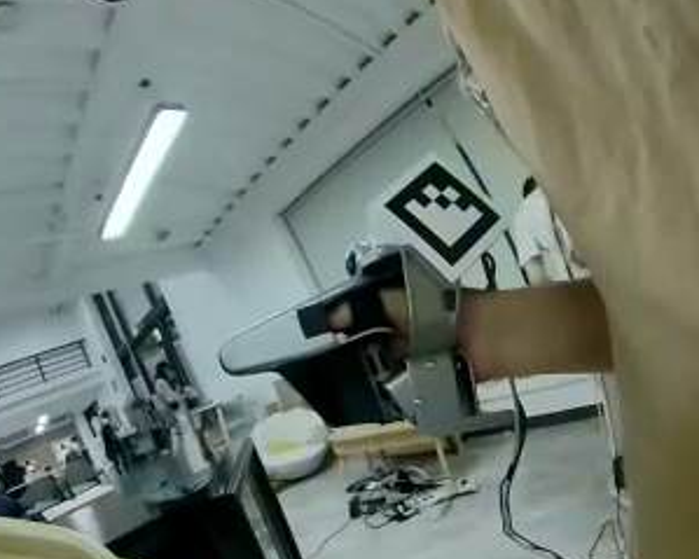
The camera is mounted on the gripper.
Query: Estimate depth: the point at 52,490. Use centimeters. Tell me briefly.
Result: Close to 230 centimetres.
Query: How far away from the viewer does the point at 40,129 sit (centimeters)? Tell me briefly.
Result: 159 centimetres, roughly.
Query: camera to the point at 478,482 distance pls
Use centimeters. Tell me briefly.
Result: 200 centimetres, roughly.
